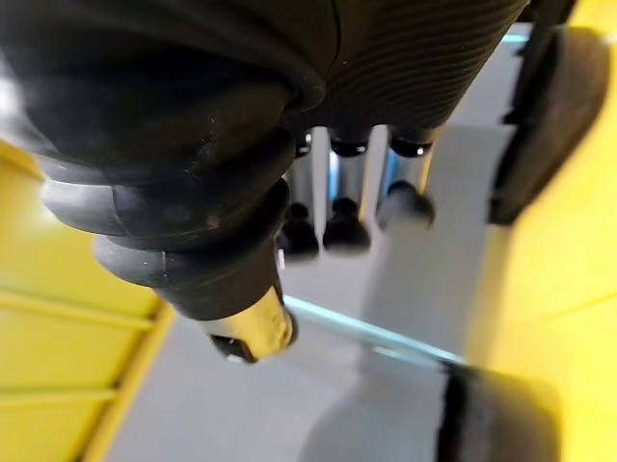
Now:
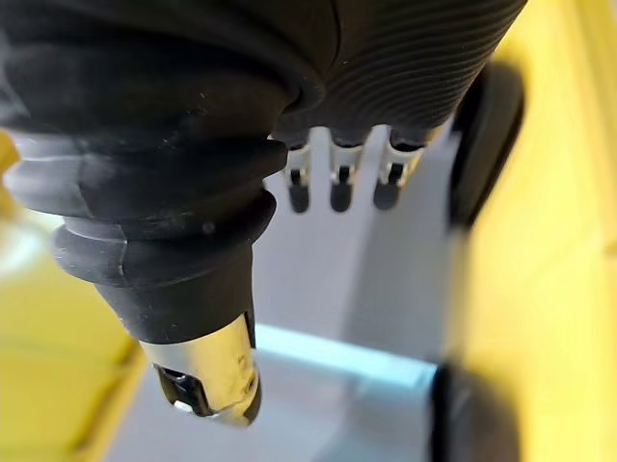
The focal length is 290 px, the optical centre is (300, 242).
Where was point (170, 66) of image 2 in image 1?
on the gripper
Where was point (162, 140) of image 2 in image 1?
on the gripper
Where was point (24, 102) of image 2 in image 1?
on the gripper
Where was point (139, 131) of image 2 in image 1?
on the gripper
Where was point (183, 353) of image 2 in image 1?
on the gripper
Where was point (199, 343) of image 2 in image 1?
on the gripper
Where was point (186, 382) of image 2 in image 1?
on the gripper
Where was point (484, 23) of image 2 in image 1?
on the gripper
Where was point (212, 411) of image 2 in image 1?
on the gripper
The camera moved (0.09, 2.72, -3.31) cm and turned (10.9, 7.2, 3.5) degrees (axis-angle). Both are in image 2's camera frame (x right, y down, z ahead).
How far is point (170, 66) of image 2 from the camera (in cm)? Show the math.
Match in image 1: it moves with the camera, so can't triangulate
Depth ~ 3.7 cm
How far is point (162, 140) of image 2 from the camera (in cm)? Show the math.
Match in image 1: it moves with the camera, so can't triangulate
Depth ~ 4.3 cm
